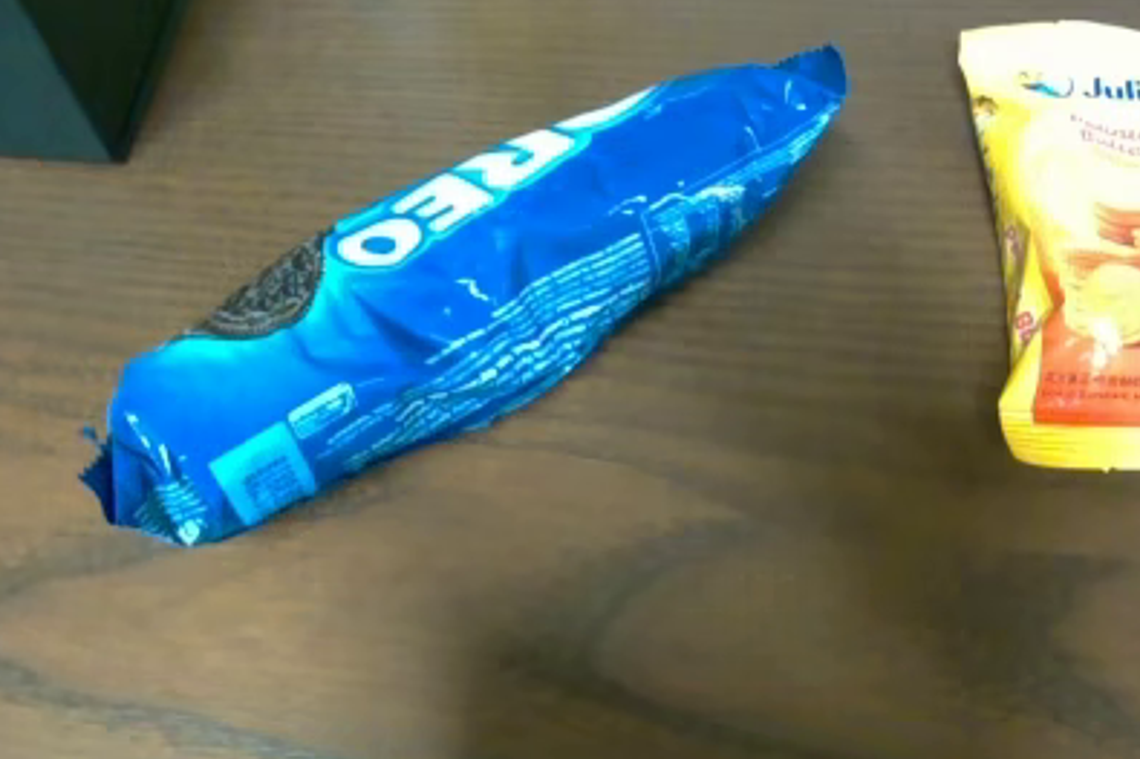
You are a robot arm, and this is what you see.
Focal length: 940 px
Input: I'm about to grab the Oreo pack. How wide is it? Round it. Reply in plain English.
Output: Best guess: 5 cm.
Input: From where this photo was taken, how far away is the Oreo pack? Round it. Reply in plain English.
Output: Its depth is about 19 cm.
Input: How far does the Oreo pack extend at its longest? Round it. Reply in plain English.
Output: Estimated 17 cm.
